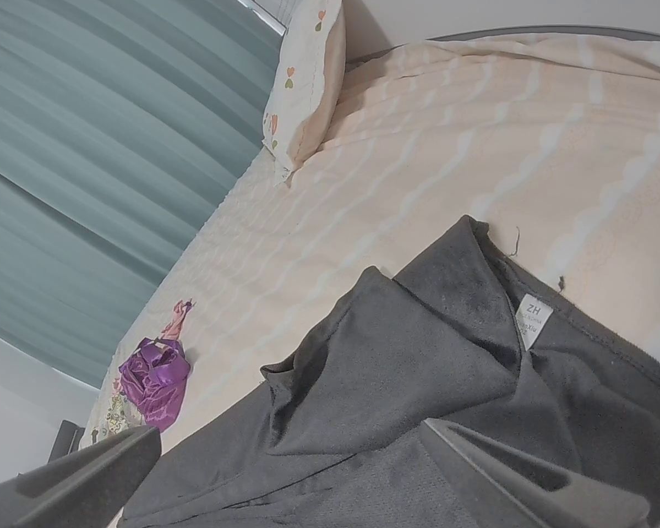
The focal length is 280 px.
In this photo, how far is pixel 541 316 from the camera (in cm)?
13.9

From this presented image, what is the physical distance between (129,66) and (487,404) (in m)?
1.751

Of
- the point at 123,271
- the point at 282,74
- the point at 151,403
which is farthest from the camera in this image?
the point at 123,271

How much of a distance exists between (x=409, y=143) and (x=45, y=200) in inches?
78.44

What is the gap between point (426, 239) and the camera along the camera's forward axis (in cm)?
23.8

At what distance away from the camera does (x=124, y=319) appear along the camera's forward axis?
1.669 metres

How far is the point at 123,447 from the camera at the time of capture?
0.057 meters

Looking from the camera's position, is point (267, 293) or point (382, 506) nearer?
point (382, 506)

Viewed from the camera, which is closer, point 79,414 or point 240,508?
point 240,508

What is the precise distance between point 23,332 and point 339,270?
9.351ft

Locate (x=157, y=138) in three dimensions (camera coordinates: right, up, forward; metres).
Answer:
(-0.893, 0.691, 1.276)

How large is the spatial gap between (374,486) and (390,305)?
0.122 meters

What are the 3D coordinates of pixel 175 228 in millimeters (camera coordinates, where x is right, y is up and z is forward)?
(-925, 229, 1554)

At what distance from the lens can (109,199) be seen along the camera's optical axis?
134.4 centimetres

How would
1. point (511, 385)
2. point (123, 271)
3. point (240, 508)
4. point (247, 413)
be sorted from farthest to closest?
point (123, 271), point (247, 413), point (240, 508), point (511, 385)

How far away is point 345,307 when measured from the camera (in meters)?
0.239

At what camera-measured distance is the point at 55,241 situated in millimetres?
1273

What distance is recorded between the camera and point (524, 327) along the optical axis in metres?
0.143

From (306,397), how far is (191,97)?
5.117ft

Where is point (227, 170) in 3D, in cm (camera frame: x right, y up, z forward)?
(-55.7, 52.7, 148.5)

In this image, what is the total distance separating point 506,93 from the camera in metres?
0.257

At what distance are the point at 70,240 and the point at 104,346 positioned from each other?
0.928m

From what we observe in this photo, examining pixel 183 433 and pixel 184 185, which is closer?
pixel 183 433
